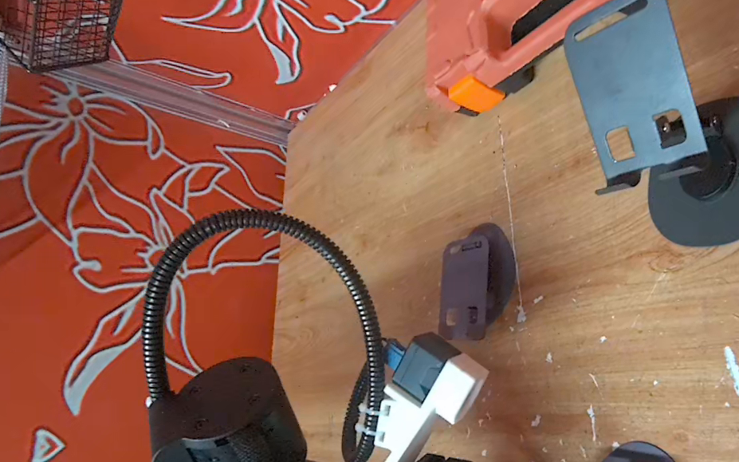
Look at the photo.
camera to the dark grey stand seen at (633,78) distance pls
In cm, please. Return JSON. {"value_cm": 24.2}
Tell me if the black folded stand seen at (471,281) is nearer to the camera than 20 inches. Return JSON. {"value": true}
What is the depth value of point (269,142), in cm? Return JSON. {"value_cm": 102.2}
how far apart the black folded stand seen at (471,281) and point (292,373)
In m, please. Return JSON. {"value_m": 0.438}
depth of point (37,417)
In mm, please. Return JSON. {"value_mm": 792}
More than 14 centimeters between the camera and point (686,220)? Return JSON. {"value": true}
